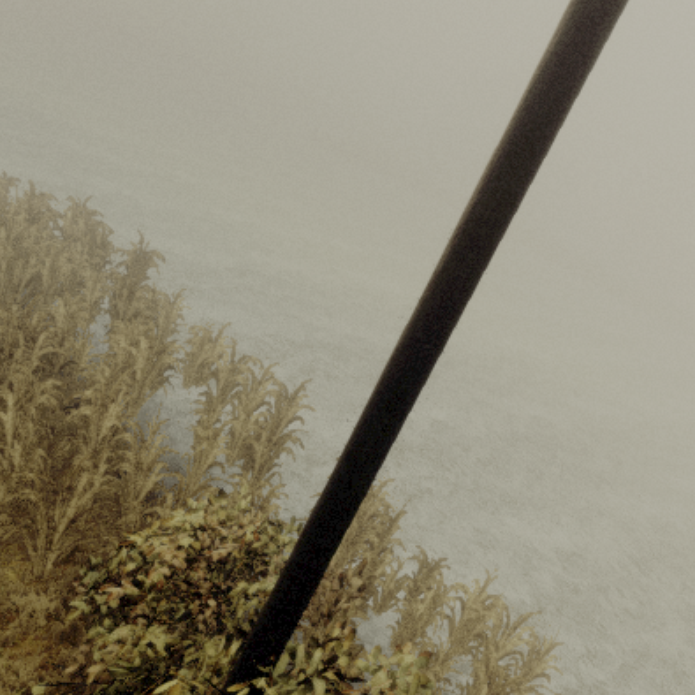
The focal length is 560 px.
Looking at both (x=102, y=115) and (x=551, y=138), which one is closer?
(x=551, y=138)

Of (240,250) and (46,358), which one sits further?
(240,250)

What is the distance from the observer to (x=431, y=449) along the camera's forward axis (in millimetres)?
14887

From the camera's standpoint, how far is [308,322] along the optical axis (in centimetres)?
1945

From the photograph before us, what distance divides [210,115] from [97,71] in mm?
9633

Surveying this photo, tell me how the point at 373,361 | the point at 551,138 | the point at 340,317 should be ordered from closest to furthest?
the point at 551,138
the point at 373,361
the point at 340,317

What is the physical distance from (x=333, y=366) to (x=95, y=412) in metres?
8.79

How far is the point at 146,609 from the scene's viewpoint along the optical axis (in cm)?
576

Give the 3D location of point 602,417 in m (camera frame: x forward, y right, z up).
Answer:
(22.27, 10.65, -2.92)

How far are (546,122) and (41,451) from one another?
323 inches

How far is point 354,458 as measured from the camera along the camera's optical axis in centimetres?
336

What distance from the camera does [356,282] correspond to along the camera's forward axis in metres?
26.1

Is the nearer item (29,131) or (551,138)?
(551,138)

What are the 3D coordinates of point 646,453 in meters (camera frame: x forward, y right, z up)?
(20.60, 11.66, -4.10)

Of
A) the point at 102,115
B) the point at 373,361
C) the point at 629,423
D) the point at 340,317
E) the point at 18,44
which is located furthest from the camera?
the point at 18,44

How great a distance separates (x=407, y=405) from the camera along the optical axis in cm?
322

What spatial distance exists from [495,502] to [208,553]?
31.7 ft
